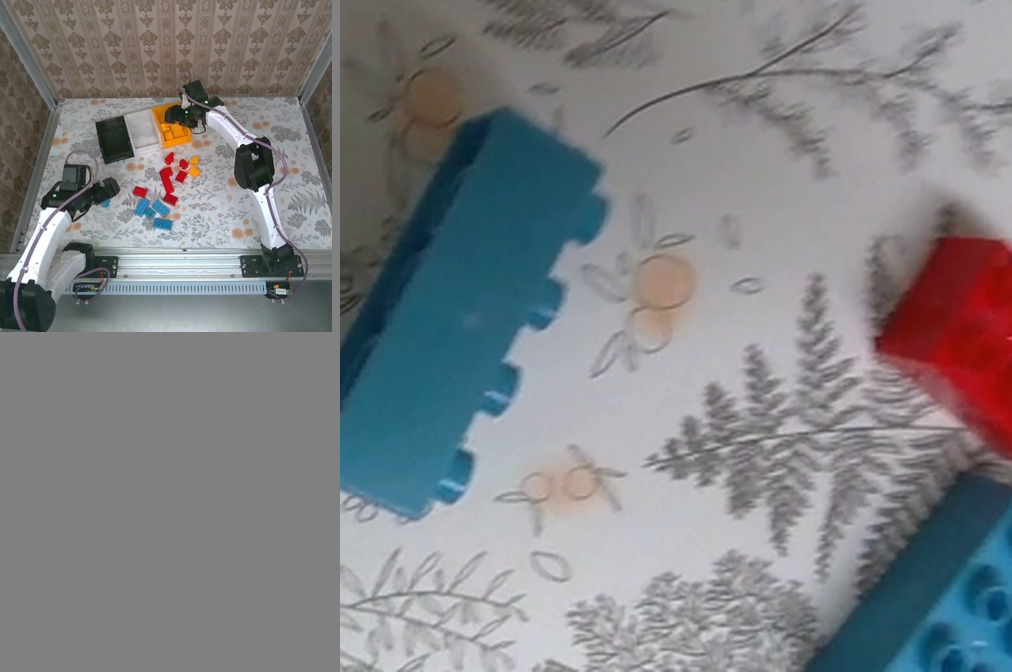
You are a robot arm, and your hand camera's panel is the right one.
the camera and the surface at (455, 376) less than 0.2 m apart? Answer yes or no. yes
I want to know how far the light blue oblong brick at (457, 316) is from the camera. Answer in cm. 14.0 cm
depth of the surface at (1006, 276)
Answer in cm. 20.0 cm
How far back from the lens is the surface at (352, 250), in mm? 161 mm
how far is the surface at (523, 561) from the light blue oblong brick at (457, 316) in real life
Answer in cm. 6.4 cm
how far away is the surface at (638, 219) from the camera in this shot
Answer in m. 0.184 m
